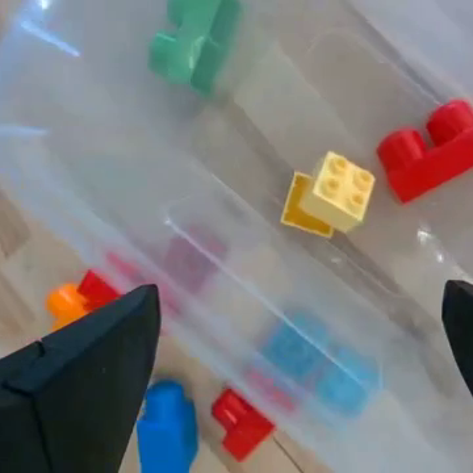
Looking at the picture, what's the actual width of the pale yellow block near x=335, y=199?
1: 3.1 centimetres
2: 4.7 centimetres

1

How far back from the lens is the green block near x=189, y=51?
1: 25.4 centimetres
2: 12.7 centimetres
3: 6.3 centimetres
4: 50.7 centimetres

1

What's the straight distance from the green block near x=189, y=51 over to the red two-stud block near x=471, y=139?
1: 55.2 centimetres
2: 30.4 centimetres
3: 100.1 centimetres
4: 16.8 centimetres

4

